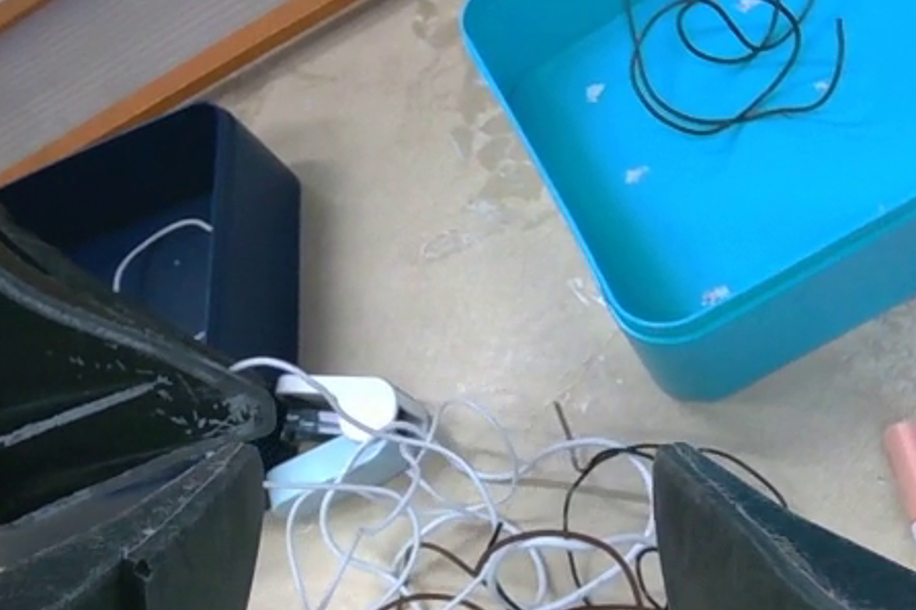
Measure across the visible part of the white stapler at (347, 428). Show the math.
Physical span ≈ 4.1 cm
Edge pixels: (346, 481), (349, 377)
Apparent span = sqrt((349 - 346)^2 + (481 - 377)^2) = 104 px
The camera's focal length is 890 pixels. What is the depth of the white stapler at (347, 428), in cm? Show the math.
Depth = focal length * physical span / apparent span = 890 * 4.1 / 104 = 35.1 cm
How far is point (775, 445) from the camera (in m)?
0.298
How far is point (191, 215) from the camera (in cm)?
46.8
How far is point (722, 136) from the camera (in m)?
0.350
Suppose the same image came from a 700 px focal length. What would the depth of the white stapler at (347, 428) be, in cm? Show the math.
Depth = focal length * physical span / apparent span = 700 * 4.1 / 104 = 27.6 cm
